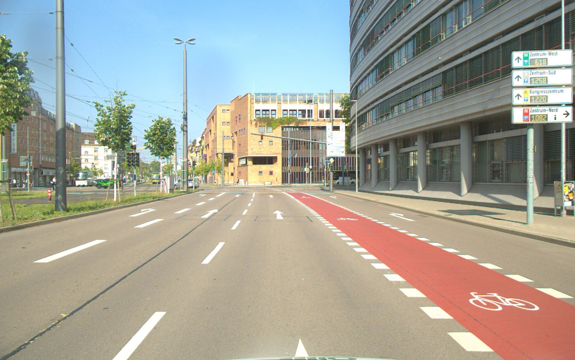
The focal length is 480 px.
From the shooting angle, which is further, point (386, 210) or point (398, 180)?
point (398, 180)

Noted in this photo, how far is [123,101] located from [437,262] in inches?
839

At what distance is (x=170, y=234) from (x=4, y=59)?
7162mm

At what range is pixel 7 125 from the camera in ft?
46.7

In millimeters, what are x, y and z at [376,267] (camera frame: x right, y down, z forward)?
(1472, 1503, 8423)

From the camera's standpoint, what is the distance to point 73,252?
31.5 feet

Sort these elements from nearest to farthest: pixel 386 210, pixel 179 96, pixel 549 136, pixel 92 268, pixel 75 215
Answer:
pixel 92 268 < pixel 75 215 < pixel 549 136 < pixel 386 210 < pixel 179 96

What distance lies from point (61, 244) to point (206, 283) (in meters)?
5.17

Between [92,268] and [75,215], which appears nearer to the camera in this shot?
[92,268]

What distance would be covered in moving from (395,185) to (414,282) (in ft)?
106

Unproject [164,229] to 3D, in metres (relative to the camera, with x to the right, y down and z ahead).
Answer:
(-3.75, 1.45, 14.19)

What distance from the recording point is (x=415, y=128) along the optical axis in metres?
32.4

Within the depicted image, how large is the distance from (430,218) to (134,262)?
1378cm

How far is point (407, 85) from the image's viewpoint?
33.7 m

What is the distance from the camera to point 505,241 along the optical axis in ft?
40.4

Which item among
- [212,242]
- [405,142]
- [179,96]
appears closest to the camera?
[212,242]

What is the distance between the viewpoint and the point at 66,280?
698cm

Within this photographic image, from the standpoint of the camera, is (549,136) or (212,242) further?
(549,136)

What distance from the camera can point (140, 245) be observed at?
35.3ft

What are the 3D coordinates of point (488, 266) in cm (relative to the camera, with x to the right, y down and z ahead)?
(343, 150, 847)

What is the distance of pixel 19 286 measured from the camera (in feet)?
21.5

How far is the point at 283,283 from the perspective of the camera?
703 cm

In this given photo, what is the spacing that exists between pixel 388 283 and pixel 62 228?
10.5m
